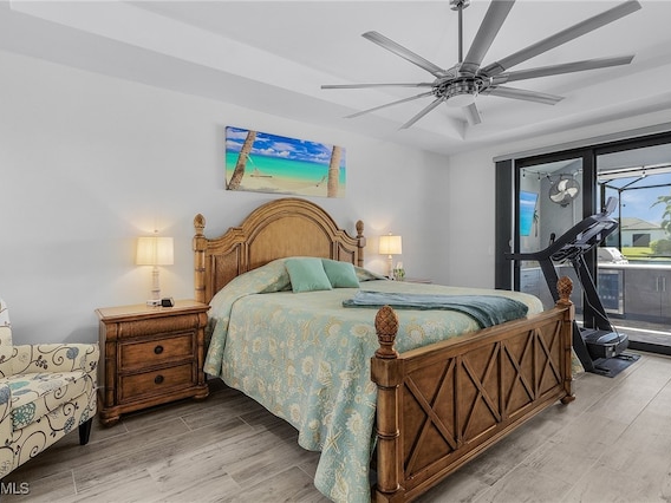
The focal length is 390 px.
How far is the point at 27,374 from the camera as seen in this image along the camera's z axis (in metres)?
2.31

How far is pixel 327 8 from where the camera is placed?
2.75 m

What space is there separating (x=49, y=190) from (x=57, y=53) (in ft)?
3.30

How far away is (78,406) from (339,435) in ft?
5.31

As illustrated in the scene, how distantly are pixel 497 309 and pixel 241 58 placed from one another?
2787 mm

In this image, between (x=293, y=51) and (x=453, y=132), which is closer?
(x=293, y=51)

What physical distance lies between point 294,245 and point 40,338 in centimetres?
233

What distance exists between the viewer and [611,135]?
4.52 m

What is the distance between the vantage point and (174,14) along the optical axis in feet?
9.18

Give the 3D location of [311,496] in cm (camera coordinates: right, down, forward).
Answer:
(-12, 123, 193)

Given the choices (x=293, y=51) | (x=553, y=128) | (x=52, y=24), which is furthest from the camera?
(x=553, y=128)

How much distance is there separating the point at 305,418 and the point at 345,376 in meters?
0.39

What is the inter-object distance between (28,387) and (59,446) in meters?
0.64

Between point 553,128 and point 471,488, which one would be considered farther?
point 553,128

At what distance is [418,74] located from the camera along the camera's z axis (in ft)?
12.4

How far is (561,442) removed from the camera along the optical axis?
248 centimetres

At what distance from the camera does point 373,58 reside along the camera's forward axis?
3.46m

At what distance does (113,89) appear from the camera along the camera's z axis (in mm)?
3179

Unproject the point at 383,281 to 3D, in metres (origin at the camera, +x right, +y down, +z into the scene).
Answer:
(0.52, 0.33, 4.26)

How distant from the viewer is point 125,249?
3.24 metres

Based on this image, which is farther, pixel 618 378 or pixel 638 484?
pixel 618 378

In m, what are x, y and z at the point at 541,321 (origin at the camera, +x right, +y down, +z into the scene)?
(1.44, 0.49, 2.75)

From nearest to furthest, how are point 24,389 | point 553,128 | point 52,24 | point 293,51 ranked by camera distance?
point 24,389 → point 52,24 → point 293,51 → point 553,128
